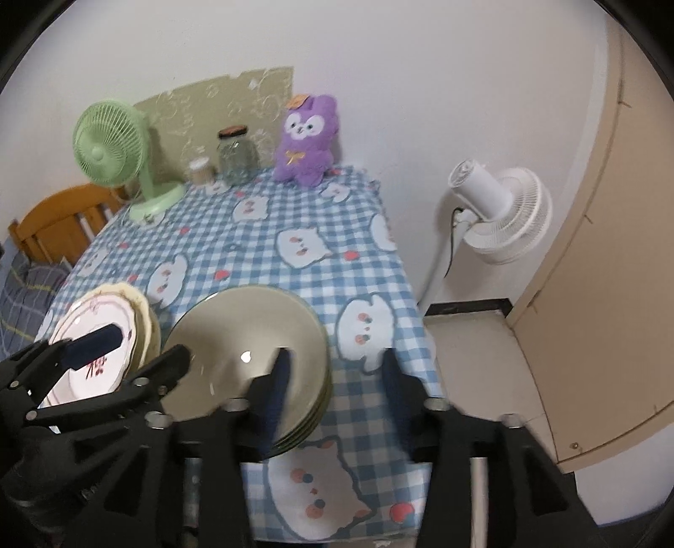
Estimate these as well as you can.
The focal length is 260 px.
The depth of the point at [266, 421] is 7.4 cm.
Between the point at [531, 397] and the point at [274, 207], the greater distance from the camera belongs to the point at [531, 397].
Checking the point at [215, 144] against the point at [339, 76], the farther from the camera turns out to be the point at [215, 144].
